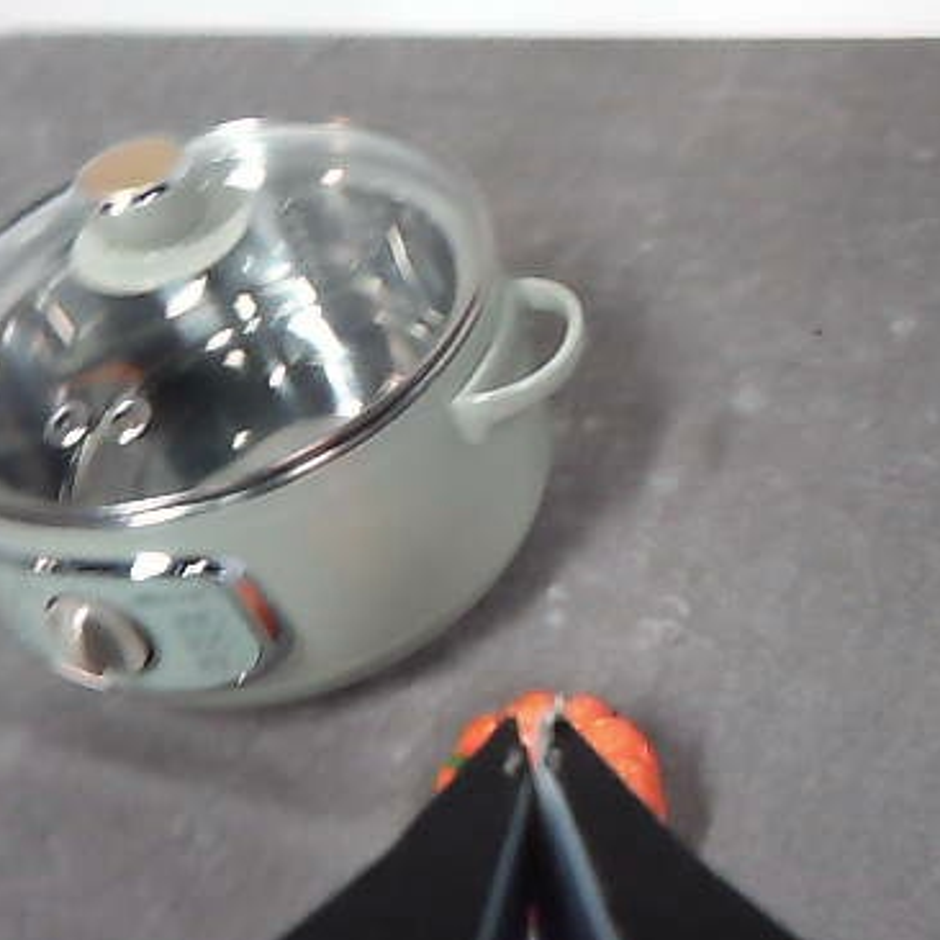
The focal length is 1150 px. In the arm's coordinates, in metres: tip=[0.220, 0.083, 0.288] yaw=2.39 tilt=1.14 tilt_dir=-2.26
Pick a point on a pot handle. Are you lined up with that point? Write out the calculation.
Pot handle: pixel (481, 409)
Where the gripper would land if it went straight down: below the picture
Offset right in the picture ~ -0.038 m
Offset up in the picture ~ 0.243 m
Picture right, in the arm's axes = (cos(yaw), sin(yaw)) = (cos(2.39), sin(2.39)) = (-0.731, 0.683)
Picture up, in the arm's axes = (-sin(yaw), cos(yaw)) = (-0.683, -0.731)
Move = offset right * picture right + offset up * picture up = -0.038 * (-0.731, 0.683) + 0.243 * (-0.683, -0.731) = (-0.138, -0.204) m
New position = tip + move = (0.220, 0.083) + (-0.138, -0.204) = (0.082, -0.121) m
Distance to move = sqrt((-0.138)**2 + (-0.204)**2) = 0.246 m
Lined up (within 0.02 m)? 0.246 >= 0.02, so no
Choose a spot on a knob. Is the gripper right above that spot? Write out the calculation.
Knob: pixel (98, 643)
Where the gripper would land if it went straight down: below the picture
Offset right in the picture ~ -0.180 m
Offset up in the picture ~ 0.181 m
Picture right, in the arm's axes = (cos(yaw), sin(yaw)) = (cos(2.39), sin(2.39)) = (-0.731, 0.683)
Picture up, in the arm's axes = (-sin(yaw), cos(yaw)) = (-0.683, -0.731)
Move = offset right * picture right + offset up * picture up = -0.180 * (-0.731, 0.683) + 0.181 * (-0.683, -0.731) = (0.008, -0.255) m
New position = tip + move = (0.220, 0.083) + (0.008, -0.255) = (0.228, -0.172) m
Distance to move = sqrt(0.008**2 + (-0.255)**2) = 0.255 m
Lined up (within 0.02 m)? 0.255 >= 0.02, so no
